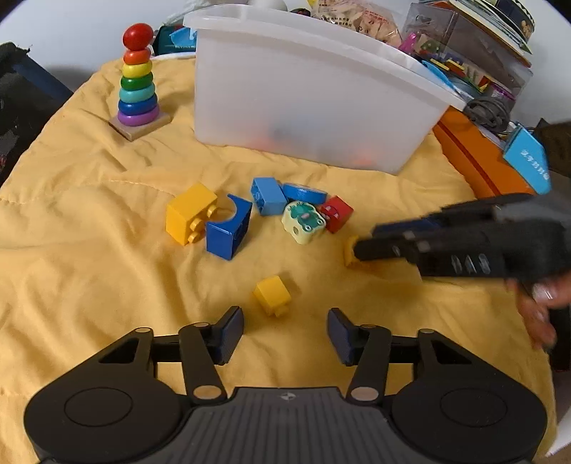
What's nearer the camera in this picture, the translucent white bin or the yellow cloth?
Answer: The yellow cloth.
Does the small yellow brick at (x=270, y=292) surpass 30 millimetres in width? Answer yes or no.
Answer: No.
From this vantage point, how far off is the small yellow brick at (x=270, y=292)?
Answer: 158 millimetres.
